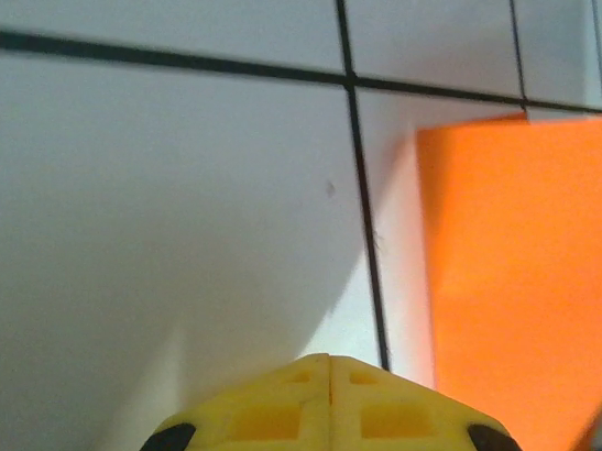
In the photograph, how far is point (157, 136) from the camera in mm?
83

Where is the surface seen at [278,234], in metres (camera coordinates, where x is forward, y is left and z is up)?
(0.098, 0.005, -0.002)

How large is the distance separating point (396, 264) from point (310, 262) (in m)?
0.031

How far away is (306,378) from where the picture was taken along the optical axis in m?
0.081

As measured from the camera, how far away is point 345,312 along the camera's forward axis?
0.357ft

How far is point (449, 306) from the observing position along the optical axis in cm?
13.3

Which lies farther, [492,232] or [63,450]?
[492,232]

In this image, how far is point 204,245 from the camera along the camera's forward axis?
3.44 inches

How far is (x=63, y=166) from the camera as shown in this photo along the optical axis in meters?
0.073

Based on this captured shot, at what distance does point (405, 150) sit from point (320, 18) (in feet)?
0.142

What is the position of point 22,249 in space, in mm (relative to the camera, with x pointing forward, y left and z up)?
(69, 43, -4)

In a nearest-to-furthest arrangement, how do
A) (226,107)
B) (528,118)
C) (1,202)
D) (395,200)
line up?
1. (1,202)
2. (226,107)
3. (395,200)
4. (528,118)

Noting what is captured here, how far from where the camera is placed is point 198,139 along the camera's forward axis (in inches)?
3.45

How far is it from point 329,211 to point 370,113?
31 millimetres

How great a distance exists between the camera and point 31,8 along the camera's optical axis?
71 millimetres

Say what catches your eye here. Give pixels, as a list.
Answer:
- paper (540, 284)

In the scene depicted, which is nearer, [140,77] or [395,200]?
[140,77]

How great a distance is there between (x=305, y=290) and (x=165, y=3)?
0.067 metres
